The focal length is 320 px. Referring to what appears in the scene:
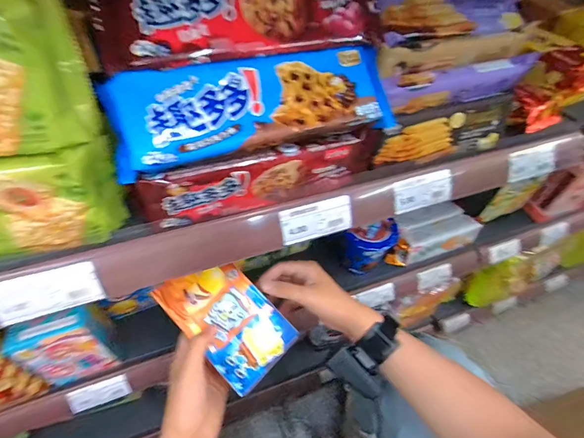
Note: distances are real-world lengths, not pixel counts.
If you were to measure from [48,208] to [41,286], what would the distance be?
79 mm

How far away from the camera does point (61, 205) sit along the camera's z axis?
240 mm

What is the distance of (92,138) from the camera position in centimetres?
23.7

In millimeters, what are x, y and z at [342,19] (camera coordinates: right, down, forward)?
(42, -167, 271)

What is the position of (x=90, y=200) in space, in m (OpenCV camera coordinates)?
(-0.155, -0.014, 0.250)

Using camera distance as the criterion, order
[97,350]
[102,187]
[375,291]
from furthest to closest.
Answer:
[375,291] > [97,350] > [102,187]

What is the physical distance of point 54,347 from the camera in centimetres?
41.0

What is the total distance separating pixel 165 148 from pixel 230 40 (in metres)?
0.096

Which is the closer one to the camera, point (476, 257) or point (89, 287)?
point (89, 287)

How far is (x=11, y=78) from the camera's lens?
0.623ft

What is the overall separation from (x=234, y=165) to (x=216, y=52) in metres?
0.085

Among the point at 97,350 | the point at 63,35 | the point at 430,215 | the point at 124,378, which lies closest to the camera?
the point at 63,35

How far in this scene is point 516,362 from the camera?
90.1 centimetres

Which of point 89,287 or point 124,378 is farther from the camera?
point 124,378

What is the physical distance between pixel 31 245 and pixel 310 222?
242 millimetres

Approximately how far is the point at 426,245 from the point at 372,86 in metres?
0.438

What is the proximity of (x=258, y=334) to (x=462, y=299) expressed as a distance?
750 millimetres

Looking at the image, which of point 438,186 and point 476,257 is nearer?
point 438,186

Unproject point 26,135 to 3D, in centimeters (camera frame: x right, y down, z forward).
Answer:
(-17.1, -5.4, 20.9)

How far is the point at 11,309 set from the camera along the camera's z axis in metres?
0.270

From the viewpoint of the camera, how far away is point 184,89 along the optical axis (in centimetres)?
24.3

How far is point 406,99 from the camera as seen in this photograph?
0.341 m

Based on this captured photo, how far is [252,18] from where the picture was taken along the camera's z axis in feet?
0.822
